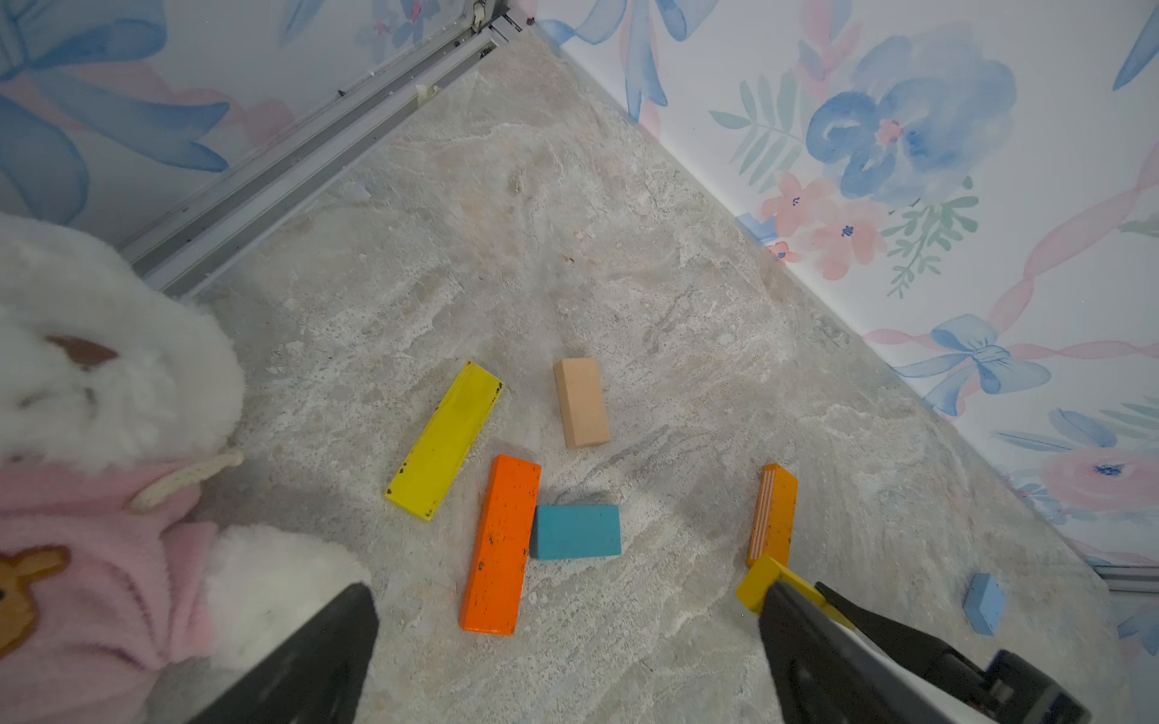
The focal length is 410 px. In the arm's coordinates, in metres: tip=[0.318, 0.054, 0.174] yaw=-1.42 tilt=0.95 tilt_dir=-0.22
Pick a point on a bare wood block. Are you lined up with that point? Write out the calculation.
Bare wood block: pixel (577, 373)
Where the gripper would land, going straight down: (444, 568)
Gap right in the image ~ 0.076 m
Gap up in the image ~ 0.117 m
Image right, in the arm's axes = (cos(yaw), sin(yaw)) = (cos(-1.42), sin(-1.42)) = (0.150, -0.989)
Image up, in the arm's axes = (-sin(yaw), cos(yaw)) = (0.989, 0.150)
Move = gap right * image right + gap up * image up = 0.076 * (0.150, -0.989) + 0.117 * (0.989, 0.150) = (0.127, -0.058) m
New position = tip + move = (0.318, 0.054) + (0.127, -0.058) = (0.445, -0.004) m
Distance to move = sqrt(0.127**2 + (-0.058)**2) = 0.140 m
Lined up (within 0.02 m)? 0.140 >= 0.02, so no
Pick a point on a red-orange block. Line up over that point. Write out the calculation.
Red-orange block: pixel (492, 596)
Where the gripper would land, going straight down: (444, 568)
Gap right in the image ~ 0.025 m
Gap up in the image ~ -0.014 m
Image right, in the arm's axes = (cos(yaw), sin(yaw)) = (cos(-1.42), sin(-1.42)) = (0.150, -0.989)
Image up, in the arm's axes = (-sin(yaw), cos(yaw)) = (0.989, 0.150)
Move = gap right * image right + gap up * image up = 0.025 * (0.150, -0.989) + (-0.014) * (0.989, 0.150) = (-0.010, -0.027) m
New position = tip + move = (0.318, 0.054) + (-0.010, -0.027) = (0.308, 0.027) m
Distance to move = sqrt((-0.010)**2 + (-0.027)**2) = 0.029 m
Lined up before moving (within 0.02 m)? 0.029 >= 0.02, so no
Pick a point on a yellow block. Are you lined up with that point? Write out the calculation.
Yellow block: pixel (416, 491)
Where the gripper would land, going straight down: (444, 568)
Gap right in the image ~ -0.021 m
Gap up in the image ~ 0.037 m
Image right, in the arm's axes = (cos(yaw), sin(yaw)) = (cos(-1.42), sin(-1.42)) = (0.150, -0.989)
Image up, in the arm's axes = (-sin(yaw), cos(yaw)) = (0.989, 0.150)
Move = gap right * image right + gap up * image up = -0.021 * (0.150, -0.989) + 0.037 * (0.989, 0.150) = (0.033, 0.026) m
New position = tip + move = (0.318, 0.054) + (0.033, 0.026) = (0.351, 0.080) m
Distance to move = sqrt(0.033**2 + 0.026**2) = 0.042 m
Lined up (within 0.02 m)? 0.042 >= 0.02, so no
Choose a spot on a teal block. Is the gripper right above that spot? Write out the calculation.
Teal block: pixel (573, 531)
Where the gripper would land, going straight down: (444, 568)
Gap right in the image ~ 0.075 m
Gap up in the image ~ 0.018 m
Image right, in the arm's axes = (cos(yaw), sin(yaw)) = (cos(-1.42), sin(-1.42)) = (0.150, -0.989)
Image up, in the arm's axes = (-sin(yaw), cos(yaw)) = (0.989, 0.150)
Move = gap right * image right + gap up * image up = 0.075 * (0.150, -0.989) + 0.018 * (0.989, 0.150) = (0.029, -0.071) m
New position = tip + move = (0.318, 0.054) + (0.029, -0.071) = (0.347, -0.017) m
Distance to move = sqrt(0.029**2 + (-0.071)**2) = 0.077 m
Lined up (within 0.02 m)? 0.077 >= 0.02, so no
